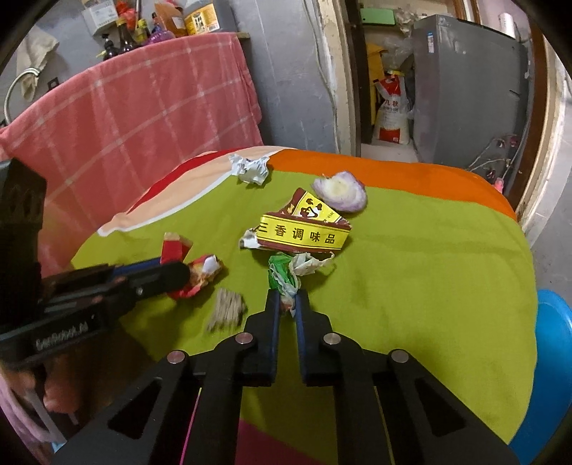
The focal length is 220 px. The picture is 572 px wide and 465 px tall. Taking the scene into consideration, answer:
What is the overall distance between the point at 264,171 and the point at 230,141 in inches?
12.44

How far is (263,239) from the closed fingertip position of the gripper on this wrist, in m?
0.039

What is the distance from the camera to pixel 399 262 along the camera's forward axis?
0.132 m

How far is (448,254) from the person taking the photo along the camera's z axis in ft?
0.398

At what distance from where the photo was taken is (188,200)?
24.0 centimetres

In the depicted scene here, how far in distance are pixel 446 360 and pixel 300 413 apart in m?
0.080

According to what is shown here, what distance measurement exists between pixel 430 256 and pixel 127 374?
23.0 centimetres

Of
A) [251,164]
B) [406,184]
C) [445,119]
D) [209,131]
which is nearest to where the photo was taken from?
[406,184]

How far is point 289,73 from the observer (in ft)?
1.581

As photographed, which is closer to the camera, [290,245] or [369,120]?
[290,245]

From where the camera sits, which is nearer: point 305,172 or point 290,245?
point 290,245

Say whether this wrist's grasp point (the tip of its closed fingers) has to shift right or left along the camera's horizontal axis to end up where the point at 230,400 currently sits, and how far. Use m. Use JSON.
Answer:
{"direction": "left", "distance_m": 0.017}

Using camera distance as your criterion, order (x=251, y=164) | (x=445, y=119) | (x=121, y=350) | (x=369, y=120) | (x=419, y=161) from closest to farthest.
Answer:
(x=121, y=350)
(x=251, y=164)
(x=445, y=119)
(x=419, y=161)
(x=369, y=120)

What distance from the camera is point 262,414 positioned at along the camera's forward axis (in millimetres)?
87

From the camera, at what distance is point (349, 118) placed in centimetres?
54.3

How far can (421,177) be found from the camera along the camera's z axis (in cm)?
19.0

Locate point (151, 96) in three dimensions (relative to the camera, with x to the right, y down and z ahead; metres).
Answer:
(-0.224, -0.241, 0.263)

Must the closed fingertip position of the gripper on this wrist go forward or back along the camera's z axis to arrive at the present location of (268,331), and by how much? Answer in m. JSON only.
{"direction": "back", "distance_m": 0.045}

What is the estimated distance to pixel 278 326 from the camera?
8.9 cm

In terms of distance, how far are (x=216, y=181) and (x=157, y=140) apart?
181 millimetres

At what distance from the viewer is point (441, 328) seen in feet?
0.299

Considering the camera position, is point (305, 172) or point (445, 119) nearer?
point (305, 172)

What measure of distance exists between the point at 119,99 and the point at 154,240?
244 mm

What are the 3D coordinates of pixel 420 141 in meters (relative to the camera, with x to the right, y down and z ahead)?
(0.774, -0.552, 0.978)

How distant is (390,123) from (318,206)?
142.5cm

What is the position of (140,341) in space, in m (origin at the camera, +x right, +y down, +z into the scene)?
(-0.106, 0.076, 0.124)

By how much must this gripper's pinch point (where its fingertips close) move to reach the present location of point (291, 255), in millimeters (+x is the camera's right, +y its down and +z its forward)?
(4, -26, 13)
